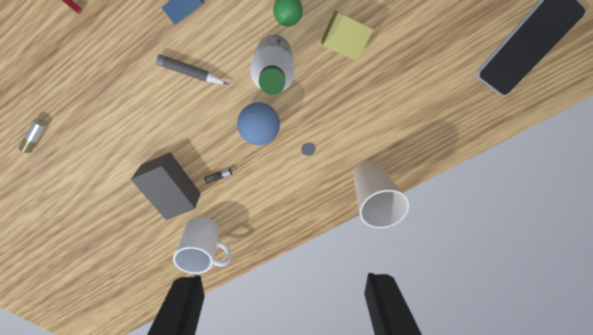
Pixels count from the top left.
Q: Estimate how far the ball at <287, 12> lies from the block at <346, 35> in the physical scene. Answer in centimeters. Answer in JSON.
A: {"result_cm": 8.6}
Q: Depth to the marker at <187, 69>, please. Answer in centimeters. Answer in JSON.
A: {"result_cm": 45.6}
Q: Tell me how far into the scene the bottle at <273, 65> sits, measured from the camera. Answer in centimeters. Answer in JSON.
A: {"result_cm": 35.4}
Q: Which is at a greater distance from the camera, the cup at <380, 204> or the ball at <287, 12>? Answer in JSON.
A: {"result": "cup"}
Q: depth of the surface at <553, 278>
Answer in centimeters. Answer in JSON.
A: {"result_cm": 209.3}
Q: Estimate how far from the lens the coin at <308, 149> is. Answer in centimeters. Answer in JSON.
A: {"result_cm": 55.2}
